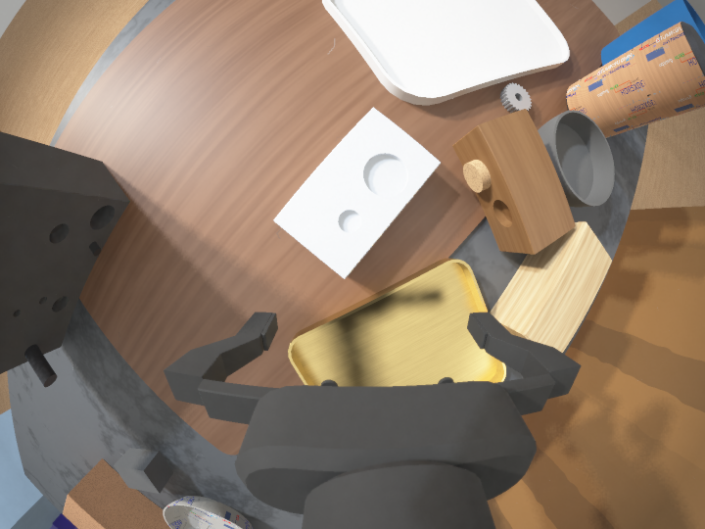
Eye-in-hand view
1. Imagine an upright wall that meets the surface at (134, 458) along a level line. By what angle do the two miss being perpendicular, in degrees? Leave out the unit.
90
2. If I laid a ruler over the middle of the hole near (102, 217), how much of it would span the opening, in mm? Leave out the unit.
21
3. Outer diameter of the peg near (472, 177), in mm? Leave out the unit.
18
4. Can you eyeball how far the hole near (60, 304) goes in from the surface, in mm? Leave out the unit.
7
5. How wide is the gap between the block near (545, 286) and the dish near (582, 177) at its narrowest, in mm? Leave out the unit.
18
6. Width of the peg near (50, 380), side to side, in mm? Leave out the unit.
16
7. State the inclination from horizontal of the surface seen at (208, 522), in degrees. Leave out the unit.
0
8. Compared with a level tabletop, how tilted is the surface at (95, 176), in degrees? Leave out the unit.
90
